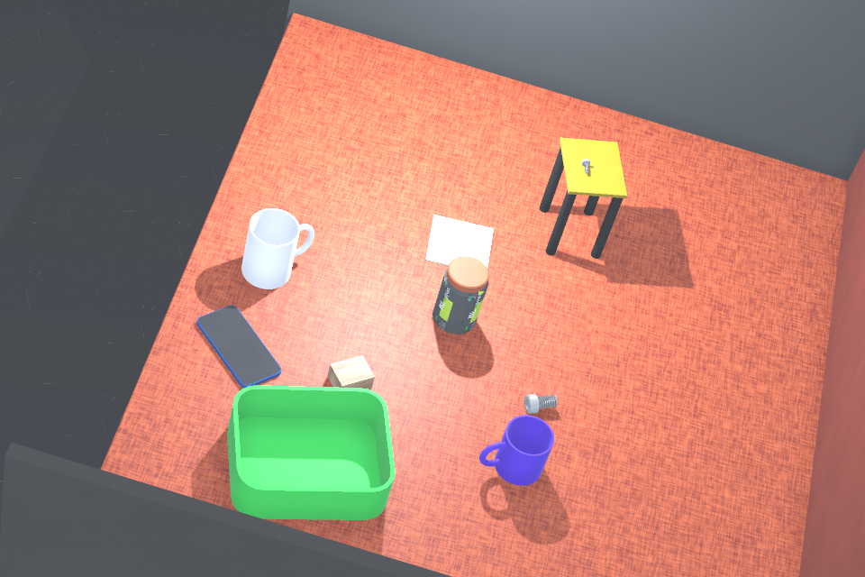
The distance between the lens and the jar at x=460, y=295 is 323 centimeters.
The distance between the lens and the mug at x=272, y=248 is 321 centimeters.
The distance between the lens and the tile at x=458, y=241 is 344 centimeters.
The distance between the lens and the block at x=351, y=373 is 317 centimeters.
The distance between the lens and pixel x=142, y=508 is 230 centimeters.
